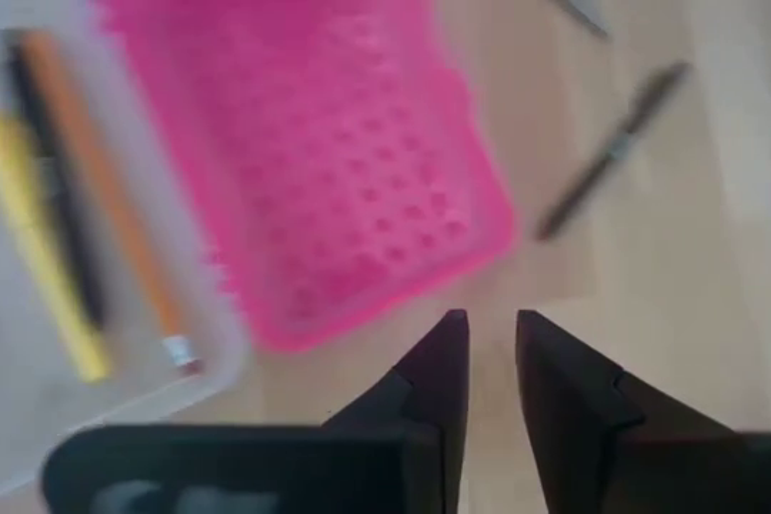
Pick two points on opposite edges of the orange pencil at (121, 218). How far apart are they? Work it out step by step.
Actual span ~ 17.8 cm
Edge pixels: (28, 31), (198, 372)
Apparent span = sqrt((198 - 28)**2 + (372 - 31)**2) = 381 px
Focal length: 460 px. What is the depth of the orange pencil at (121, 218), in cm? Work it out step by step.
Distance = focal length * actual span / apparent span = 460 * 17.8 / 381 = 21.5 cm
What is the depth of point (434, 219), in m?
0.244
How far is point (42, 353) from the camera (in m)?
0.204
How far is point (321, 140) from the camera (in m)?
0.239
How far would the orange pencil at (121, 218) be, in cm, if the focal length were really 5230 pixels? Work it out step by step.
Distance = focal length * actual span / apparent span = 5230 * 17.8 / 381 = 244.3 cm
